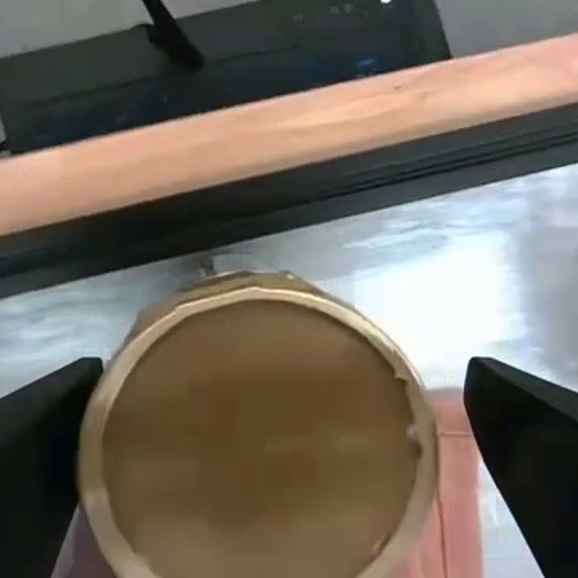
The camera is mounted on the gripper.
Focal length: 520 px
From the fingertips, how would one move along the gripper's axes to arrive at the wooden rail at column 209, row 146? Reply in plain English.
Answer: 2.2 cm to the left, 4.2 cm up and 8.7 cm forward from the fingertips.
How far do I shift left or right to line up with the tan-lidded spice jar at column 256, row 424? Reply in plain English.
Answer: Looks like 0.8 cm to the left.
Estimate how far from the lens the tan-lidded spice jar at column 256, row 424 is. Reply in plain English.
Answer: That's 8.4 cm.
